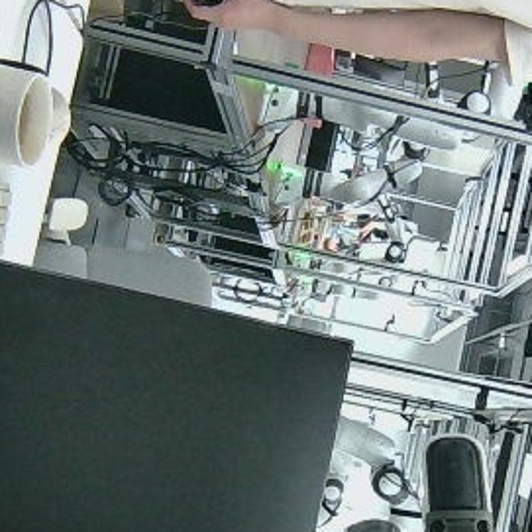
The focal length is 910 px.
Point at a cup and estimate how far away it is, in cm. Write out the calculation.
Location: (8, 130)
Edge pixels: (2, 161), (22, 65)
Size in pixels = √((22 − 2)² + (161 − 65)²) = 98 px
Actual size ≈ 9.0 cm
Distance from the camera = focal length × actual size / size in pixels = 910 × 9.0 / 98 = 83.6 cm
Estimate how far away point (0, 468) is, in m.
0.643
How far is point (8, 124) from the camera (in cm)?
80.5
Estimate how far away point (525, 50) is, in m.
1.541
